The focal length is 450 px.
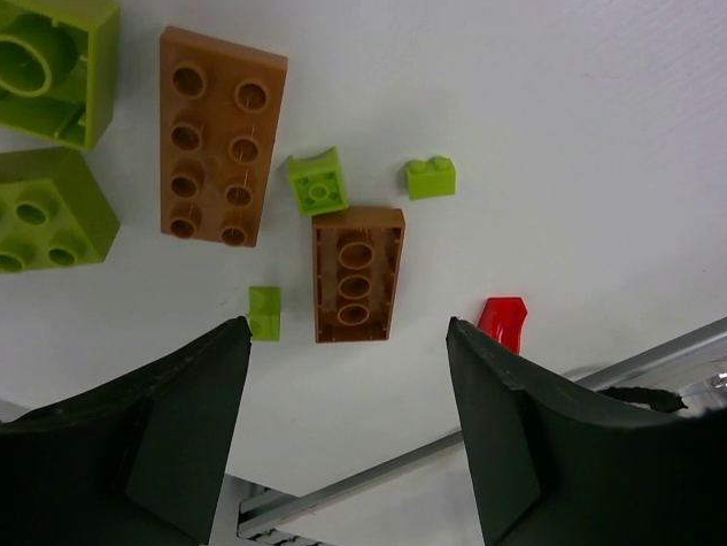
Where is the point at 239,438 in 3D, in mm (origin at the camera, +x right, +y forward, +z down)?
(-75, 272, 100)

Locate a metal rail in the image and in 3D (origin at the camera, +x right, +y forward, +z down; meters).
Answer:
(430, 452), at (0.045, 0.300, 0.120)

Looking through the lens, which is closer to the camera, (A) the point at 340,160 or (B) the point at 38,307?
(A) the point at 340,160

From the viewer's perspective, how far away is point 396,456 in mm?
311

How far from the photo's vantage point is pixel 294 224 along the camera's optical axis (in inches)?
6.48

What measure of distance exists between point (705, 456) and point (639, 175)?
14.8 centimetres

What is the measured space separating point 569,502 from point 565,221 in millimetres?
132

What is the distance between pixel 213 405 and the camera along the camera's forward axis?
0.382ft

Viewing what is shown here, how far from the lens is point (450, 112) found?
0.458 ft

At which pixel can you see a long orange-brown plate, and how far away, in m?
[219, 136], 0.128 m

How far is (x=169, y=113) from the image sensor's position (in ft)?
0.402

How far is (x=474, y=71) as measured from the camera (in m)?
0.132

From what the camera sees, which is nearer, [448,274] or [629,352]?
[448,274]

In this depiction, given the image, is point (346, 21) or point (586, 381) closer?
point (346, 21)

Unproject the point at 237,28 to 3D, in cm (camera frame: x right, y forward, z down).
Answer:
(-3.3, 11.8, -6.4)

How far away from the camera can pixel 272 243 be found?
16.9 cm

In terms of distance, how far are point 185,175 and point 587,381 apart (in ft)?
0.787

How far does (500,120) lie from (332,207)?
6.0 cm

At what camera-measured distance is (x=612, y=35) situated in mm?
127

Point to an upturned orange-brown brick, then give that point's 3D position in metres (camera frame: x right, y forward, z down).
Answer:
[356,274], at (-0.003, 0.168, 0.000)
